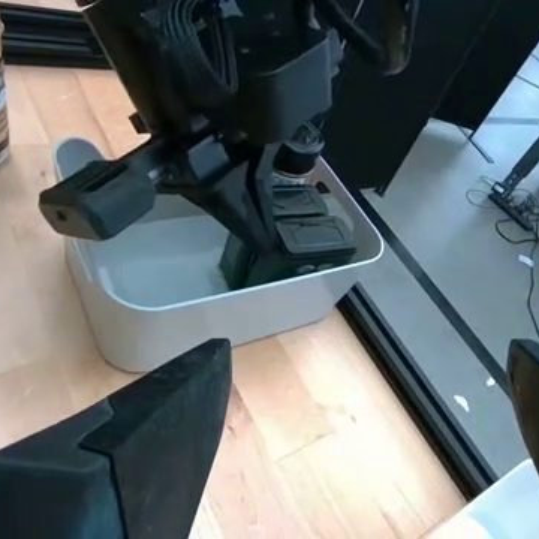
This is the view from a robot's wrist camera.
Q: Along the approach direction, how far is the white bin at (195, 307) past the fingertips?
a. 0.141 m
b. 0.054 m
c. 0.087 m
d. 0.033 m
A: a
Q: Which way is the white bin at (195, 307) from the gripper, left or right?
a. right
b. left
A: b
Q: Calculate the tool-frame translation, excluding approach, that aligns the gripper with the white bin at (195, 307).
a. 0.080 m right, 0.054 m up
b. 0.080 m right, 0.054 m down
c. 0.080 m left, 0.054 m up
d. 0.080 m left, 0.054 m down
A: d
